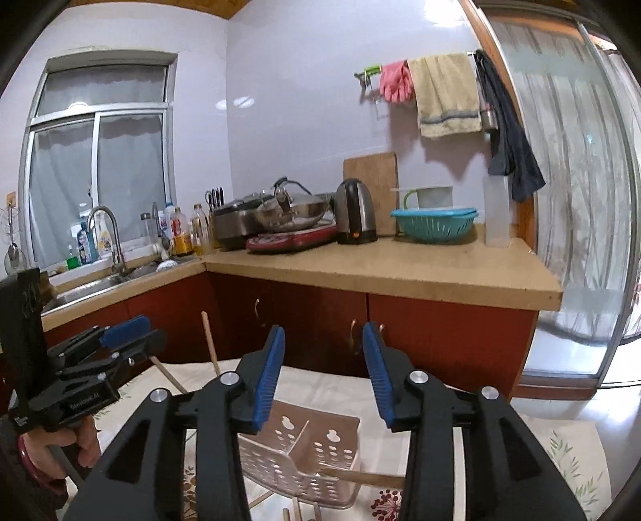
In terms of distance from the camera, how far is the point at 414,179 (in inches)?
35.40

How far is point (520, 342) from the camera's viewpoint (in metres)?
0.339

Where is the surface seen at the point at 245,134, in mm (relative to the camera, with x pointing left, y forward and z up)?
(511, 1389, 896)

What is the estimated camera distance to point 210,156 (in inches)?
56.14

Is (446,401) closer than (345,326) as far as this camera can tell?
Yes

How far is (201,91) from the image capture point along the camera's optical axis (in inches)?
49.22

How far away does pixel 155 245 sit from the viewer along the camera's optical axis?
1.129 meters

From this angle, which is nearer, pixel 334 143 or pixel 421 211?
pixel 421 211

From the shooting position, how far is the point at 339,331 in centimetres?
60.1

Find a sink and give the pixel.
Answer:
[92,281]

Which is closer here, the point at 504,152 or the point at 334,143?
the point at 504,152

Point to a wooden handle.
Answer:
(361, 477)

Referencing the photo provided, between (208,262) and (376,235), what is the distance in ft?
2.165

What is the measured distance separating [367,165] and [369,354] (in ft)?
3.308

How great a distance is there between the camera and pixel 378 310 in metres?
0.516

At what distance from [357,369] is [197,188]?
4.732 feet

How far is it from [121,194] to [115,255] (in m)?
0.507

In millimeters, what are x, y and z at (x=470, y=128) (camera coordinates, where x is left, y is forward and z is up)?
(-521, 644, 502)

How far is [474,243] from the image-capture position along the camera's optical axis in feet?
2.166

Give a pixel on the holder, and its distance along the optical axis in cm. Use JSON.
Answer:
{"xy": [305, 457], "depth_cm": 22.3}

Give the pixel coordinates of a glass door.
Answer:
[581,200]
